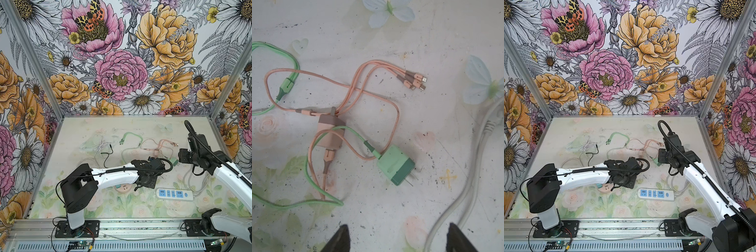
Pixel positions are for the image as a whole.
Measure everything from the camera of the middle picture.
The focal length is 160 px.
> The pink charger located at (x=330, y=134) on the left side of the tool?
yep
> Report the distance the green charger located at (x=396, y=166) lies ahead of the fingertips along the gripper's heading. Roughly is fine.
131 millimeters
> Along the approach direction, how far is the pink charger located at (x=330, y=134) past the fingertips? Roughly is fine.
158 millimeters
